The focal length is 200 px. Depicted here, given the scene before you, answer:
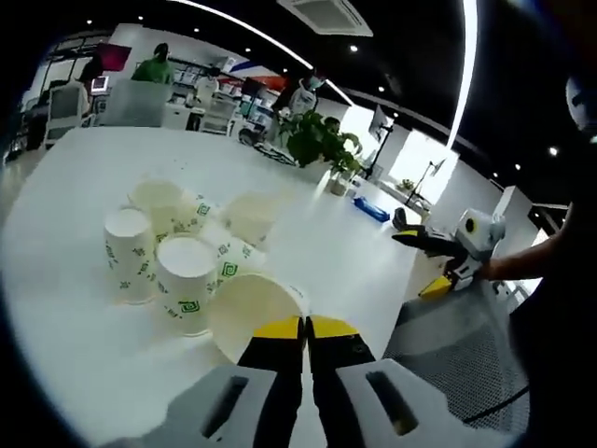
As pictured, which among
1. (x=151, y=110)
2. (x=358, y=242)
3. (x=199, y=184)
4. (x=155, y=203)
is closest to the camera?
(x=155, y=203)

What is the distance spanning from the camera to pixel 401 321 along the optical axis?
31.7 centimetres

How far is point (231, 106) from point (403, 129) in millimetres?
4855

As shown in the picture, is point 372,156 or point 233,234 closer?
point 233,234

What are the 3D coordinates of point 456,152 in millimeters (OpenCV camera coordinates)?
(4233, -1959, 3966)

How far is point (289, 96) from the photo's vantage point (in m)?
1.420

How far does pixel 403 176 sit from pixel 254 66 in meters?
5.371

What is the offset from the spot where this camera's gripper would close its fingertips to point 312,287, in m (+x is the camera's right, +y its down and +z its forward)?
(0.015, 0.047, 0.162)

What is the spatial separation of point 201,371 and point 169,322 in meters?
0.055

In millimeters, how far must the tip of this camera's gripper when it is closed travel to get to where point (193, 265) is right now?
83

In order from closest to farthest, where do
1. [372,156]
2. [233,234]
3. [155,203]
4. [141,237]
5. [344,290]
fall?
[141,237]
[155,203]
[233,234]
[344,290]
[372,156]

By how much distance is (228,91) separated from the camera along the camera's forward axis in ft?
13.328

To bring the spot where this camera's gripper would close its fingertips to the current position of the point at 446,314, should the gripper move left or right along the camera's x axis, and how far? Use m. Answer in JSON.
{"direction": "right", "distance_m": 0.251}

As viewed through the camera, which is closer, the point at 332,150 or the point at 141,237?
the point at 141,237

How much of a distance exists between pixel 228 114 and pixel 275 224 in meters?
2.887

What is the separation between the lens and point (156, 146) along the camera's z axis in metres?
0.506

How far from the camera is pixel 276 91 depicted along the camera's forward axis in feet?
16.628

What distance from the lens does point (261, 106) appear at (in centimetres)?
505.7

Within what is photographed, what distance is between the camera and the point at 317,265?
34.4 cm

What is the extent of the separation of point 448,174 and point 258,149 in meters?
5.335

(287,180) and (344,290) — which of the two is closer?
(344,290)

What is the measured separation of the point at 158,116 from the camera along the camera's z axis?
951 millimetres

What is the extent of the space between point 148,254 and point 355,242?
0.460 metres

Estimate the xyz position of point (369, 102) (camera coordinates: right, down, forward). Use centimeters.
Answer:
(206.6, -377.3, 505.0)

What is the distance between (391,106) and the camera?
4.248m

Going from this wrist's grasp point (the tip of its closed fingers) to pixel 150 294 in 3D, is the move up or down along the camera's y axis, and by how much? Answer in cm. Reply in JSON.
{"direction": "down", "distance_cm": 2.4}

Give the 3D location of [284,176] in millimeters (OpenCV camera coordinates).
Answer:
(-73, -183, 759)
